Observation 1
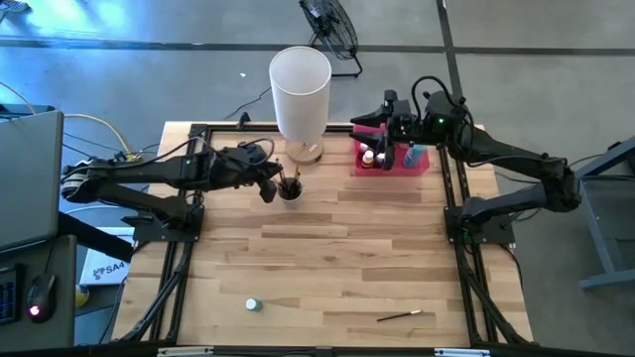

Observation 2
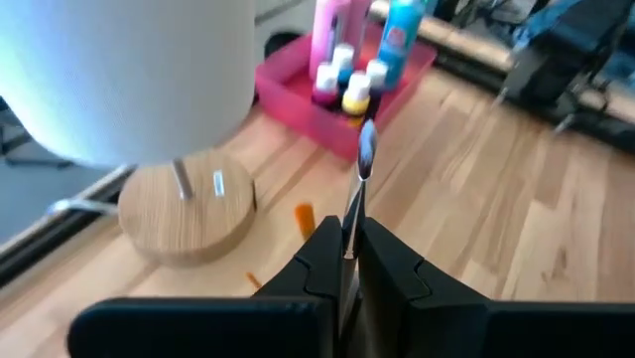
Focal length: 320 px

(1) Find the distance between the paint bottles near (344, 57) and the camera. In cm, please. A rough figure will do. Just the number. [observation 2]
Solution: 42
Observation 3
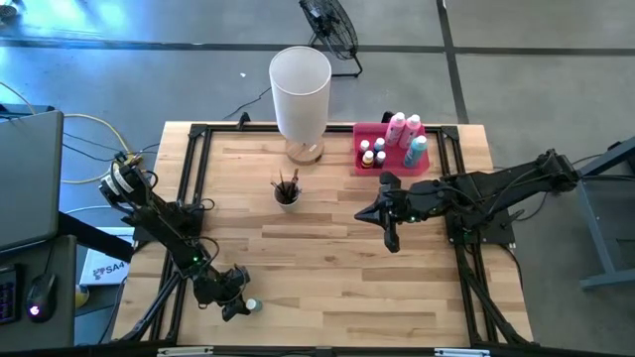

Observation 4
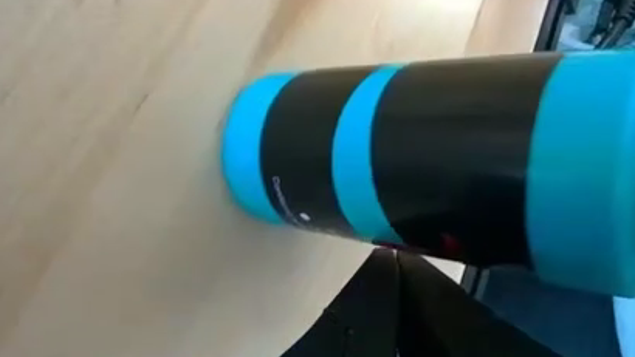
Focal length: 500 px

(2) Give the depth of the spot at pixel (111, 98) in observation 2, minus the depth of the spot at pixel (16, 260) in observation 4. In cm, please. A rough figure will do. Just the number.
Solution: 8
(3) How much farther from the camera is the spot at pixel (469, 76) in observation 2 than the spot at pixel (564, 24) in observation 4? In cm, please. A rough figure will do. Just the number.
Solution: 36
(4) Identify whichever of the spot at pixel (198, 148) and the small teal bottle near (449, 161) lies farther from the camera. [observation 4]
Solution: spot at pixel (198, 148)
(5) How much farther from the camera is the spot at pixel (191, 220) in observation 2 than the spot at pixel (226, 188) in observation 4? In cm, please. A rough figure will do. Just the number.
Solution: 22
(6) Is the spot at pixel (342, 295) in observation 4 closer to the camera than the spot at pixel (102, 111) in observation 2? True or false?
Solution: true
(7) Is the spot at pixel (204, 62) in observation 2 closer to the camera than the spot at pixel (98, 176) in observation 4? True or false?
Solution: false
